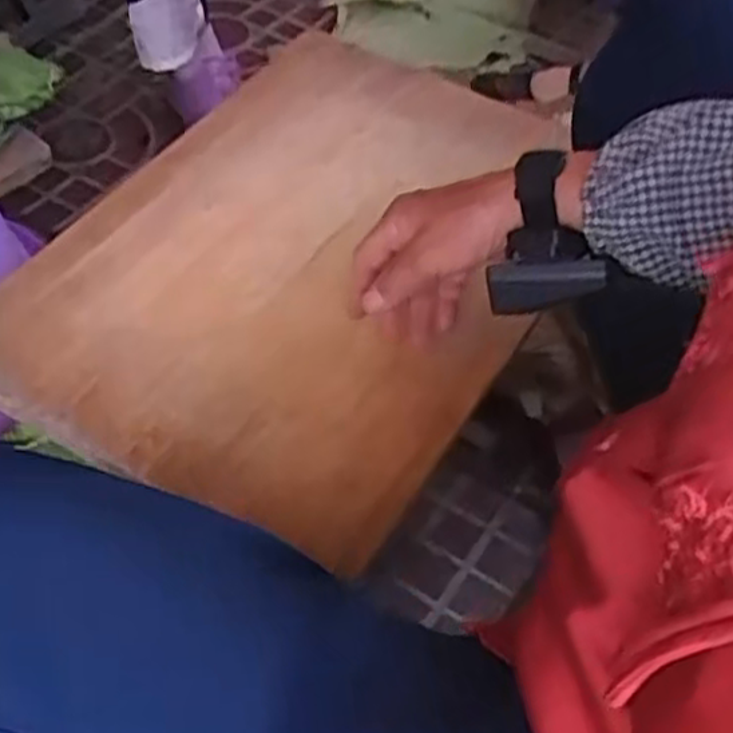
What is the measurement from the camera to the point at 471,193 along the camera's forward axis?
0.559 m

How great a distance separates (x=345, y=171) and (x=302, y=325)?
0.587ft

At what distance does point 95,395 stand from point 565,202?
1.037ft

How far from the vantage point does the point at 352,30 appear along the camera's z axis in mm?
1511

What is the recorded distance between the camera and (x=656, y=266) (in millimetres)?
513

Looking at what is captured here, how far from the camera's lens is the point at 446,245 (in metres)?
0.566

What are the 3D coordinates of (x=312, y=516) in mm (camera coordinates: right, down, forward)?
(-34, 93, 572)

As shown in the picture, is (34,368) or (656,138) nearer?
(656,138)

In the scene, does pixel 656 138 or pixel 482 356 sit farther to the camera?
pixel 482 356

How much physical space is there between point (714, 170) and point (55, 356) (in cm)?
41.3

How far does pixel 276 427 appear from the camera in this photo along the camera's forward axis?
60.3cm

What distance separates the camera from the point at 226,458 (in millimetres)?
586

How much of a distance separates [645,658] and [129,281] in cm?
48.6

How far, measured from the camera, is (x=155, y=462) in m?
0.575

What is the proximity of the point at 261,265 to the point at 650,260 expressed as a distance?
0.956 feet

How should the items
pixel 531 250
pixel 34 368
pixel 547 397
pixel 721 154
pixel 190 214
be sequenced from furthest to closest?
pixel 547 397, pixel 190 214, pixel 34 368, pixel 531 250, pixel 721 154

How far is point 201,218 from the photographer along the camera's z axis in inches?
27.60

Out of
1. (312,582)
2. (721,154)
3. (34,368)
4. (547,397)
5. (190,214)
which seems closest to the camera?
(312,582)

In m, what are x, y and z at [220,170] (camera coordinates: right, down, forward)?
(-0.116, -0.155, 0.739)

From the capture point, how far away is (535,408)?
88.9cm

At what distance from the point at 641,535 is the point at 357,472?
0.290 metres

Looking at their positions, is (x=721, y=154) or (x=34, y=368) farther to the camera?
(x=34, y=368)

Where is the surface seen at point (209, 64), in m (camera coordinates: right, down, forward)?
(-0.201, -0.383, 1.195)
